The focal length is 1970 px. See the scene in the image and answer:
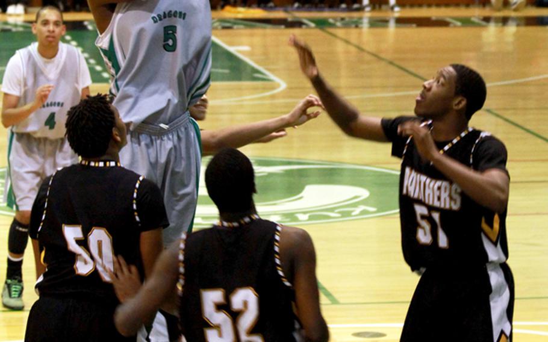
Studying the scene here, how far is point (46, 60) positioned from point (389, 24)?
2790cm

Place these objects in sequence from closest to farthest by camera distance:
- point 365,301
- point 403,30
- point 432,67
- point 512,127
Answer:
point 365,301, point 512,127, point 432,67, point 403,30

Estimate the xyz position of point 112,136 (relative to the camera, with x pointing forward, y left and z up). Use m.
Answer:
(7.13, 0.59, 0.13)

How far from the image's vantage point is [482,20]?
41.2 m

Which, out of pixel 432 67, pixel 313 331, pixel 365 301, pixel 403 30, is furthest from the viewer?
pixel 403 30

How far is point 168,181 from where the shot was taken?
8.35 m

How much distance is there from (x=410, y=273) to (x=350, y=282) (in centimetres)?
52

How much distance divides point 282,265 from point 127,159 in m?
2.10

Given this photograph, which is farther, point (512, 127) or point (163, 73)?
point (512, 127)

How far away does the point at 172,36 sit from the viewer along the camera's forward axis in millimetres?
8114

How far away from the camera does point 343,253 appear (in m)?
13.8

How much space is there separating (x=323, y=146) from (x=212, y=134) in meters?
11.3

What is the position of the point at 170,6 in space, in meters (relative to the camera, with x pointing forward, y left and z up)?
(8.05, 0.42, 0.67)

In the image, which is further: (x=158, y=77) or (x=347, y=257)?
(x=347, y=257)

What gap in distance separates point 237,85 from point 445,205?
62.7 feet

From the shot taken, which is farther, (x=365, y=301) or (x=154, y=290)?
(x=365, y=301)

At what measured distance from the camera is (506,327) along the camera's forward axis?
26.0 feet

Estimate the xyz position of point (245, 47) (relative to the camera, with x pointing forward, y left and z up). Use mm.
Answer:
(33577, 478, 2111)

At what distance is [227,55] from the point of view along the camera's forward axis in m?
31.9

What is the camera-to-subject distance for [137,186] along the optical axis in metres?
6.94

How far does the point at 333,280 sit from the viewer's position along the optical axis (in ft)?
41.8

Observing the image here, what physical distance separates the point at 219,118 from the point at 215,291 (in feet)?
53.1

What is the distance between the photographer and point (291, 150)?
19930 millimetres
